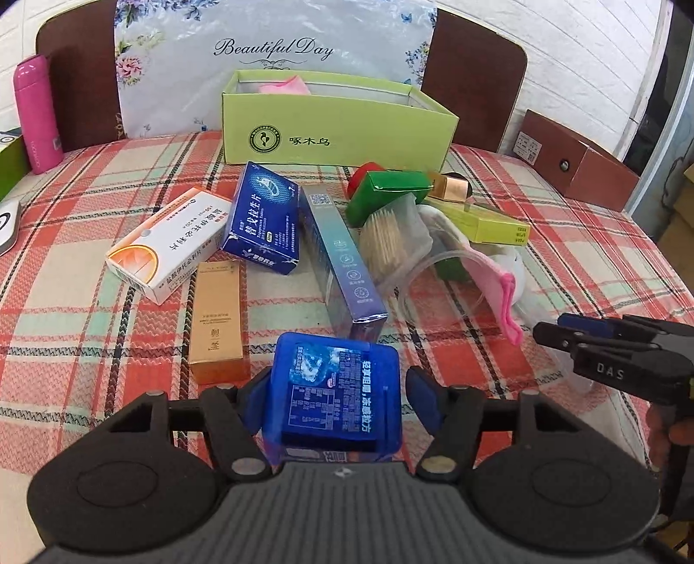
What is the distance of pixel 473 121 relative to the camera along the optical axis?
508 millimetres

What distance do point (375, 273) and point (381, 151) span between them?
0.210m

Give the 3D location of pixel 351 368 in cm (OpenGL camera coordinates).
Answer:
(0.4, -3.0, -13.0)

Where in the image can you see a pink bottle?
(37, 113)

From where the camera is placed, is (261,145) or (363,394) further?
(261,145)

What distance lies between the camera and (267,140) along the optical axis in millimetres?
325

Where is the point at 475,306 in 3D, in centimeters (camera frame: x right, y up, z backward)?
(11.0, -1.1, -25.2)

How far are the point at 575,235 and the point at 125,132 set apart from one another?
72.7 centimetres

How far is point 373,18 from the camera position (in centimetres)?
34.6

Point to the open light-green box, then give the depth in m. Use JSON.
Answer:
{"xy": [338, 122], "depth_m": 0.324}

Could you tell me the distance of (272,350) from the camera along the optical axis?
19.7 centimetres

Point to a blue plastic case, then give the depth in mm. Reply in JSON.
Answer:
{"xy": [335, 395], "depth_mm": 120}

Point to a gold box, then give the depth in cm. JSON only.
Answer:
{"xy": [217, 320], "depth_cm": 17.8}

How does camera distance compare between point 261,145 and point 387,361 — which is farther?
point 261,145

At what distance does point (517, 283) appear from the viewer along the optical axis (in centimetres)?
23.9

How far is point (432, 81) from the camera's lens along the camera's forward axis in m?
0.441

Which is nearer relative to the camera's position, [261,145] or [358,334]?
[358,334]

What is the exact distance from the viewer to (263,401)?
114 millimetres

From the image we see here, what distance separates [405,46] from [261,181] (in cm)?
35.6

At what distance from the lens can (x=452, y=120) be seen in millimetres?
339

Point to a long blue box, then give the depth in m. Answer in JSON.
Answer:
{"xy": [342, 260], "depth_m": 0.205}

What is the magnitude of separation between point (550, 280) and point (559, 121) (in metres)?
0.536

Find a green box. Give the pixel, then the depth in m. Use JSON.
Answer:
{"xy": [386, 191], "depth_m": 0.246}
